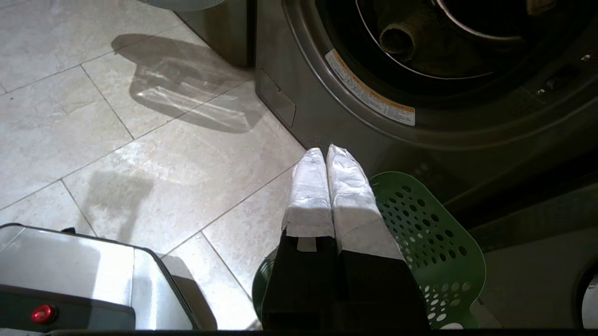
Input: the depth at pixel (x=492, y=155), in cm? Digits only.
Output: 50.3
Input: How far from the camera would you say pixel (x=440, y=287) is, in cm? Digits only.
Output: 63.8
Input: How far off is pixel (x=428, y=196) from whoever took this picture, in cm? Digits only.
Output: 59.4
